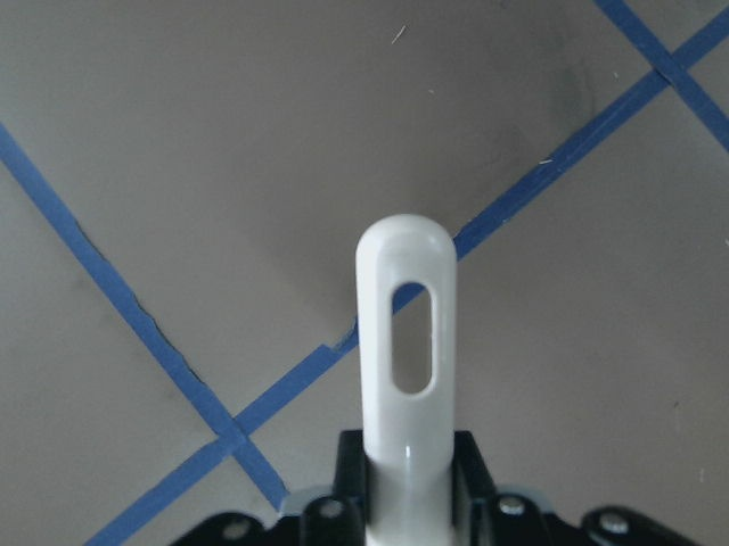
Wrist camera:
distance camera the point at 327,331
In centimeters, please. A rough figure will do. 23 cm
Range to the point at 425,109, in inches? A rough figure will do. 9 in
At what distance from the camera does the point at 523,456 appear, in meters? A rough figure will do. 0.22 m
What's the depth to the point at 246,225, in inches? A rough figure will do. 9 in
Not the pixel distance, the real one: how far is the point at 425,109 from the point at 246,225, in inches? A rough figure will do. 4 in
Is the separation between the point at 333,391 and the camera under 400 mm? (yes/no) yes
